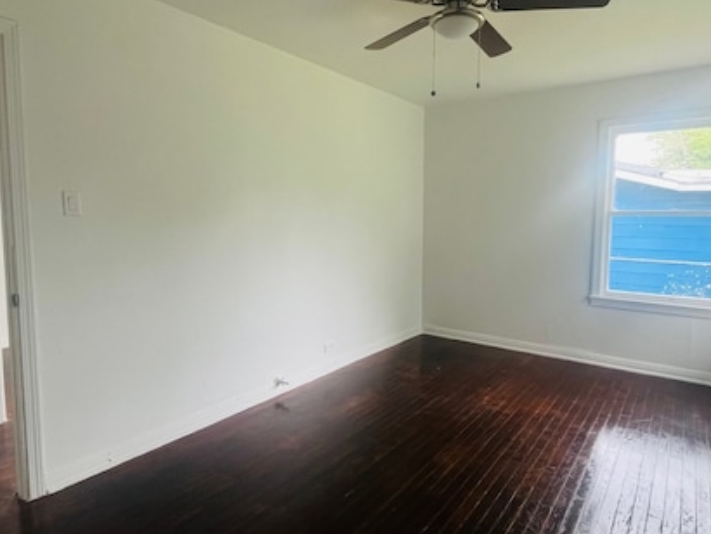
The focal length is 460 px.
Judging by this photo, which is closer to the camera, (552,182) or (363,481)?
(363,481)

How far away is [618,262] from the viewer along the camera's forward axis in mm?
4084

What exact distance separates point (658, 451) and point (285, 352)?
8.36 ft

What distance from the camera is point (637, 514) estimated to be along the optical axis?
212 cm

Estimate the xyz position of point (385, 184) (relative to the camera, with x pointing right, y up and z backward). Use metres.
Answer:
(0.31, 0.82, -4.56)

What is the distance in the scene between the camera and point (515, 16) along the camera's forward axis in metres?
2.57

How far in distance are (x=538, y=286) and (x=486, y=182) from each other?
1.17 meters

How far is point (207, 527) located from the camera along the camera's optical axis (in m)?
2.09

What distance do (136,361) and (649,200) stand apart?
4120 millimetres

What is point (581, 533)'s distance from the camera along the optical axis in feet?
6.57

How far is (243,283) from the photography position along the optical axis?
10.7 ft

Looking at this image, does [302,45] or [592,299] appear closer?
[302,45]

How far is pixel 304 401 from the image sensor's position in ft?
11.3

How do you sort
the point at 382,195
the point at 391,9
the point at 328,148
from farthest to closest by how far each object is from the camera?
the point at 382,195 > the point at 328,148 > the point at 391,9

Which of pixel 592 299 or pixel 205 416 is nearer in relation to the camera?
pixel 205 416

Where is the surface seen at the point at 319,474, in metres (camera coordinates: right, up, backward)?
(-0.18, -1.10, -2.50)

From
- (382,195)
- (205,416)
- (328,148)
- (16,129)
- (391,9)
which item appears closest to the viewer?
(16,129)

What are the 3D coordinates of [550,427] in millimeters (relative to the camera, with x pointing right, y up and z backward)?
(1278, -1042, -2987)

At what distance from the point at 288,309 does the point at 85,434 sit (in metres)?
1.55

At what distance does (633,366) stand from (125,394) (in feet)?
13.1

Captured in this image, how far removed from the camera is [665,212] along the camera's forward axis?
380cm

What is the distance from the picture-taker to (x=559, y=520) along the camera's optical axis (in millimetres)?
2082

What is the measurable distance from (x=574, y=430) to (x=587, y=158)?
2.45 metres
